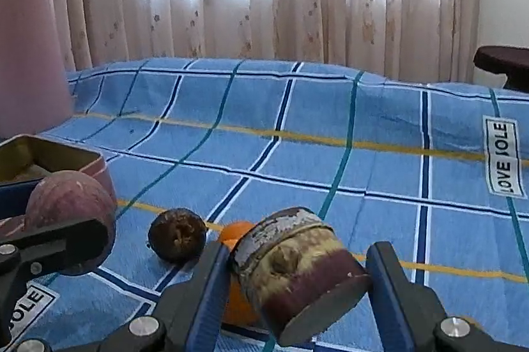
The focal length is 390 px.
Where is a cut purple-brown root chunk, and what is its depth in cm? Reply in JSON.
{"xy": [301, 276], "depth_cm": 9.8}
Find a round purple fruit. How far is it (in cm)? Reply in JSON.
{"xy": [71, 209], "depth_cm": 15.1}
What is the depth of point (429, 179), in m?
0.332
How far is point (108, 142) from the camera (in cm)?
42.5
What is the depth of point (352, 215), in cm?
29.0
